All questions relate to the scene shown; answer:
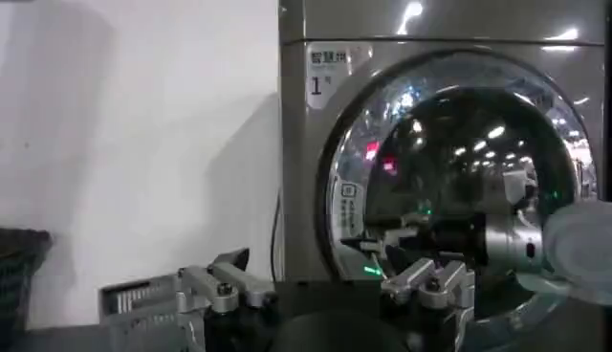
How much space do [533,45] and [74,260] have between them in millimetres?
1608

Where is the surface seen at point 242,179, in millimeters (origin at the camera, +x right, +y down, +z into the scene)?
(-251, 12, 1291)

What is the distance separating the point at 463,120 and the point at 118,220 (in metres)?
1.269

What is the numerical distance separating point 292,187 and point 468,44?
1.387 feet

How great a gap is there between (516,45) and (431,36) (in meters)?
0.170

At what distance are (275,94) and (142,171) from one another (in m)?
0.621

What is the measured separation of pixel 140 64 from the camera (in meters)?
1.258

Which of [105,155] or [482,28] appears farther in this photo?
[105,155]

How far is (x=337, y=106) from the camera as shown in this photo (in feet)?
1.877

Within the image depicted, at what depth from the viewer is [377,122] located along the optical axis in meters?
0.548

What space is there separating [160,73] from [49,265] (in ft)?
2.888

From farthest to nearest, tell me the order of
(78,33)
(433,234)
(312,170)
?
(78,33), (312,170), (433,234)

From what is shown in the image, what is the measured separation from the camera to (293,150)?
1.912ft

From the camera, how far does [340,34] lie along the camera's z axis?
1.862 feet

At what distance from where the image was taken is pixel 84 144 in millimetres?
1245

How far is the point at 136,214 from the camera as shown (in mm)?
1260

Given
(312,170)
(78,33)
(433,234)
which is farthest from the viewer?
(78,33)

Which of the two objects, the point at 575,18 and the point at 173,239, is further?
the point at 173,239

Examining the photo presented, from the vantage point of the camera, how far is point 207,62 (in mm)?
1277

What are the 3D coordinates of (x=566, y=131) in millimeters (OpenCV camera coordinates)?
(458, -78, 546)

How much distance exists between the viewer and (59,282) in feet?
4.072

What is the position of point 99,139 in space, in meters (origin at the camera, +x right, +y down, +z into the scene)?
(-0.813, -0.148, 1.249)

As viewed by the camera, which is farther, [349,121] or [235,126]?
[235,126]
